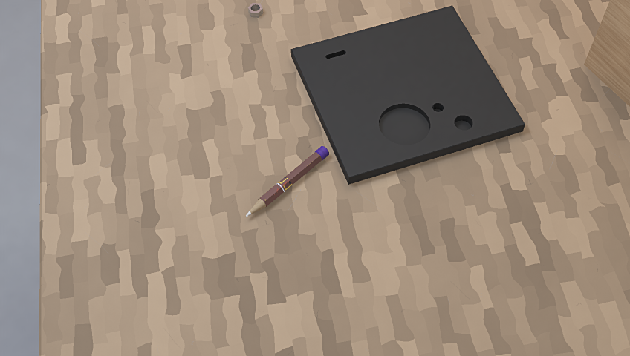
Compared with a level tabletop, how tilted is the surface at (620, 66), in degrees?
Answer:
90
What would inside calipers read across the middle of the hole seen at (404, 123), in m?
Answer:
0.05
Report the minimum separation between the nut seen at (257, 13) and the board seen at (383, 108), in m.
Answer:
0.06
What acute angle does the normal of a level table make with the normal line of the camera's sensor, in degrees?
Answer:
33
